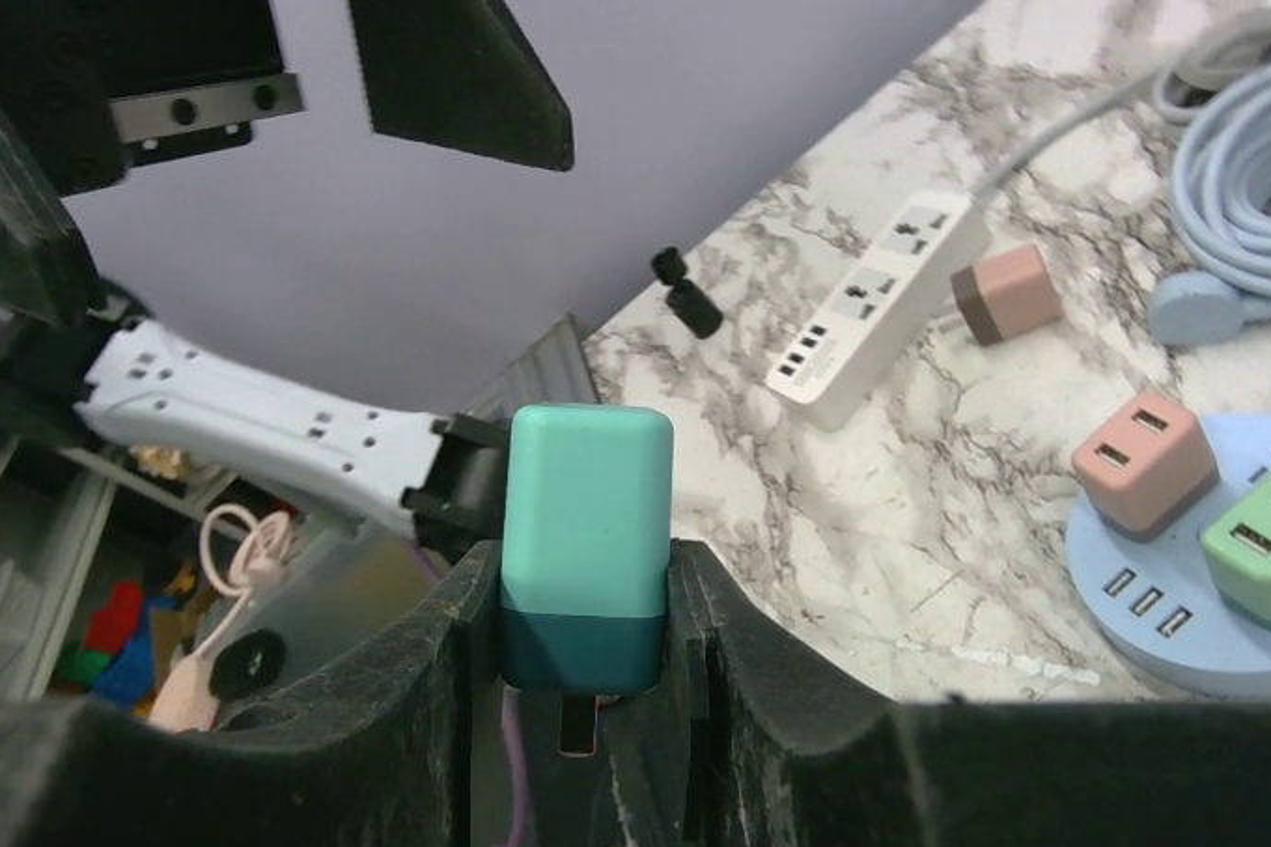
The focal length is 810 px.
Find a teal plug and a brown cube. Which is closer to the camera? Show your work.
Teal plug: at (585, 523), depth ≈ 12.5 cm
Brown cube: at (1005, 295), depth ≈ 41.5 cm
Comparison: 12.5 < 41.5
Closer to the camera: teal plug
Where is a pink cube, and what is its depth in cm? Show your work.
Location: (1148, 458)
Edges: (1096, 508), (1197, 419)
Span in pixels = √((1197 − 1096)² + (508 − 419)²) = 135 px
Actual span ≈ 4.6 cm
Distance = focal length × actual span / span in pixels = 810 × 4.6 / 135 = 27.6 cm
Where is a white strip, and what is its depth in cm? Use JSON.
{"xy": [879, 308], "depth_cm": 47.1}
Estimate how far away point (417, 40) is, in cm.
17.6
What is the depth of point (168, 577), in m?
2.486
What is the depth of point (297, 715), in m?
0.069
